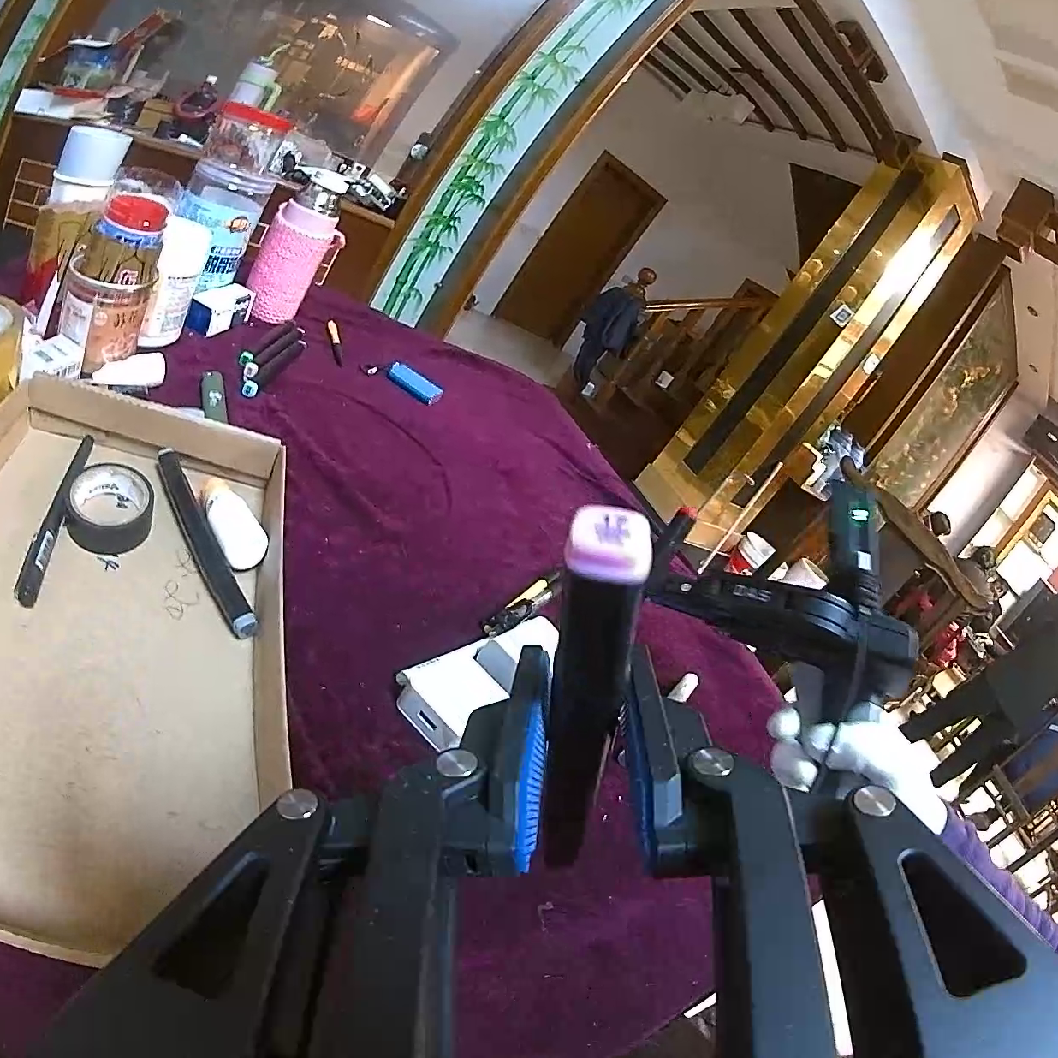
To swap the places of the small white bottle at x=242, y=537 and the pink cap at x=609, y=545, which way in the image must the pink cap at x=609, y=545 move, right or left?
Left.

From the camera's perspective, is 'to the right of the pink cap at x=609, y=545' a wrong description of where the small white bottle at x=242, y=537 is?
Yes.

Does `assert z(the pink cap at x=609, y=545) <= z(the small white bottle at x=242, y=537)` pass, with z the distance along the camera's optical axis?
Yes.

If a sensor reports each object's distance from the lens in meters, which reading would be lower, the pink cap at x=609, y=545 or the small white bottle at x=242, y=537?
The pink cap.

